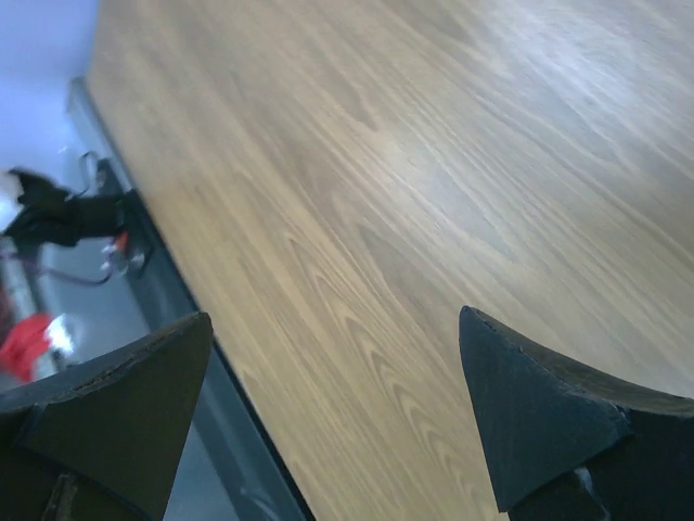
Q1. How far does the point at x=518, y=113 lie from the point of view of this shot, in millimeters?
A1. approximately 238 mm

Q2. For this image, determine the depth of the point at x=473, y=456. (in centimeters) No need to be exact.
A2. approximately 29 cm

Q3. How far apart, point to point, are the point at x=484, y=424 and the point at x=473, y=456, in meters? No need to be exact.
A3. approximately 0.19 m

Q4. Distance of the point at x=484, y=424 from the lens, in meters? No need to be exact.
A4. approximately 0.12 m

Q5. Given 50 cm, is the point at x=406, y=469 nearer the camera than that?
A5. yes

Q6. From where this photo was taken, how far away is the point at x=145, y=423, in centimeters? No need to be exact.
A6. approximately 10 cm

